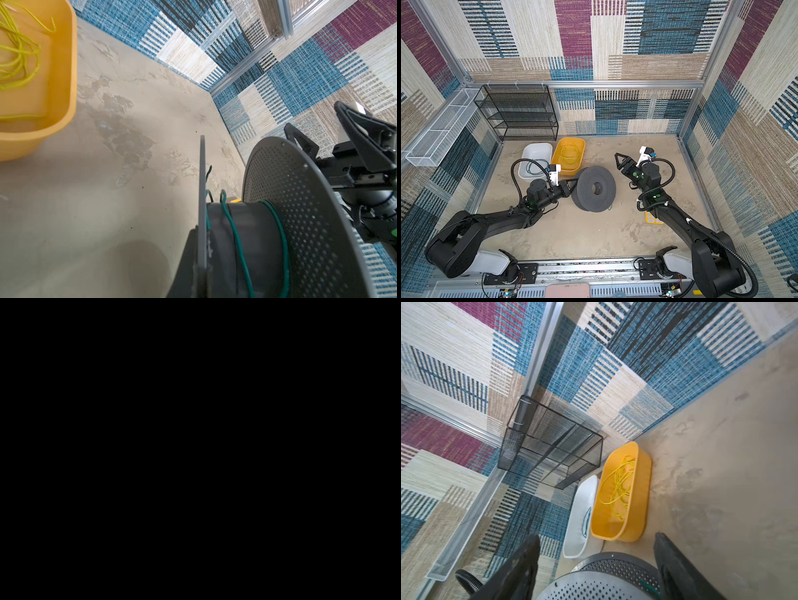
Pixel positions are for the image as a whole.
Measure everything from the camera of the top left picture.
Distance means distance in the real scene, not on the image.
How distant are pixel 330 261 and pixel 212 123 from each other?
1.862 feet

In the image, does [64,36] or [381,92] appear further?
[381,92]

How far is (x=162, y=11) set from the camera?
43.2 cm

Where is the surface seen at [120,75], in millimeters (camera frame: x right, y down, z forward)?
(-166, -146, 354)

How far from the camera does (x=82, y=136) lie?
235 millimetres

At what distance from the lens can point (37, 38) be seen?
24.2 centimetres

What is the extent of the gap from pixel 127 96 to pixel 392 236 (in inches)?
18.47

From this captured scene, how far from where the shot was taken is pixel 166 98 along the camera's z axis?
1.489 feet

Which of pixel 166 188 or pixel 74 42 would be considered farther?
pixel 166 188

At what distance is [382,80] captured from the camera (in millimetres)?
496

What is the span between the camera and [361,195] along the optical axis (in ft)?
0.692

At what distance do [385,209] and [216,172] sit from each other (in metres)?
0.331

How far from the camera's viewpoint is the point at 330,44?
0.569 metres

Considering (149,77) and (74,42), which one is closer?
(74,42)

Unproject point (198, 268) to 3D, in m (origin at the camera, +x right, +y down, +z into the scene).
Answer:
(0.000, 0.044, 0.068)

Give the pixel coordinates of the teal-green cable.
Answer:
(240, 247)

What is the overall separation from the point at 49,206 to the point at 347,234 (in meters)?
0.243

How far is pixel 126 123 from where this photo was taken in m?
0.307
